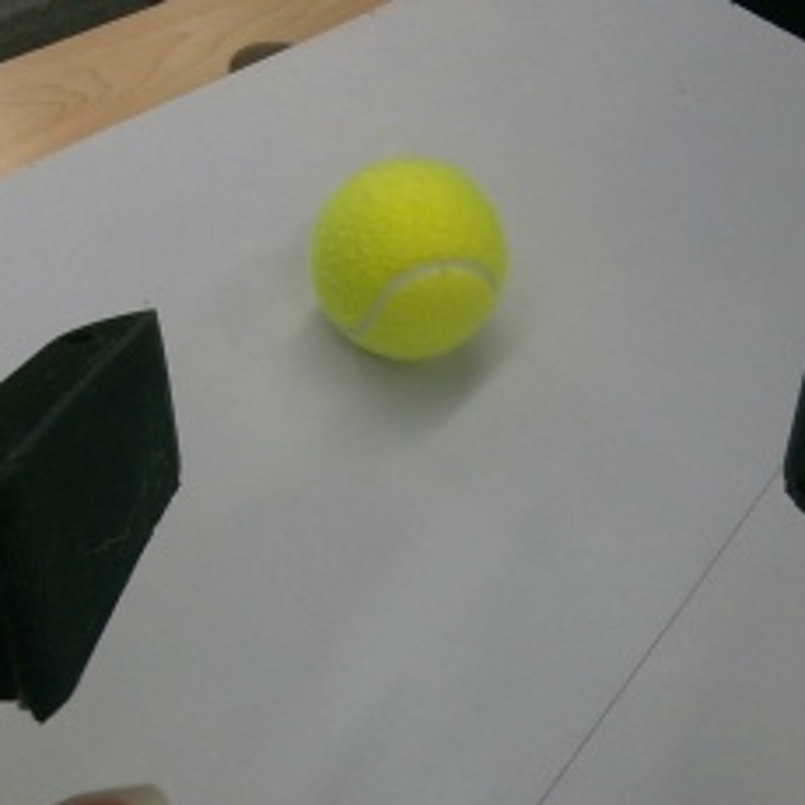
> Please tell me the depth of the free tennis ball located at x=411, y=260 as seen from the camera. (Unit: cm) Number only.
22.9
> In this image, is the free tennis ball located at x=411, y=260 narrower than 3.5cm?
nope
